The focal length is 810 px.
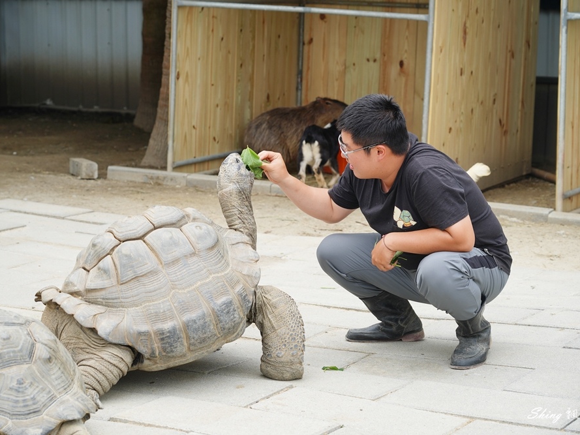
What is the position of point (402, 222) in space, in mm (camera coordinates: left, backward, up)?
(-507, -3655, -21)

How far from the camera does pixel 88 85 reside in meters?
14.7

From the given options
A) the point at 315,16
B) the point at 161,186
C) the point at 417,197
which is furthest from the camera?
the point at 315,16

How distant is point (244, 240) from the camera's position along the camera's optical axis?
3754 mm

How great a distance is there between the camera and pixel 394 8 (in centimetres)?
1017

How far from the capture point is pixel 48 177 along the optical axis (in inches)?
357

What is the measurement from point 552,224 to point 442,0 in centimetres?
229

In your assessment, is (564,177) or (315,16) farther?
(315,16)

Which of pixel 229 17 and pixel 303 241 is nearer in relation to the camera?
pixel 303 241

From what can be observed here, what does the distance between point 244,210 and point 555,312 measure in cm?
194

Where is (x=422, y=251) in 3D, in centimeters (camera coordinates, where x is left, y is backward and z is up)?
(-58, -355, -15)

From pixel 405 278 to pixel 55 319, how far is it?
1615mm

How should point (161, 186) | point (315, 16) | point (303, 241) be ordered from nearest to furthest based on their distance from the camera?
point (303, 241), point (161, 186), point (315, 16)

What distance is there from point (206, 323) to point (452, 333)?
5.14ft

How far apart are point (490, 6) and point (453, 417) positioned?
6306 millimetres

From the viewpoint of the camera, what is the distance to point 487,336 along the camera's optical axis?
381 centimetres

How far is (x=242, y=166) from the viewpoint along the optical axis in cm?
397

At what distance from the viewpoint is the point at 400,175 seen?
11.8ft

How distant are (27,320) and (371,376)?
4.95 ft

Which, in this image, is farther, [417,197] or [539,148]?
[539,148]

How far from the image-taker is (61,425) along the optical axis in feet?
8.90

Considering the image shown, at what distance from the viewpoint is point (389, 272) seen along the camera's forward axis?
3.88 m

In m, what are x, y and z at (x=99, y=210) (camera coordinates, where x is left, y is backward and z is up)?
(1.78, -7.51, 0.06)
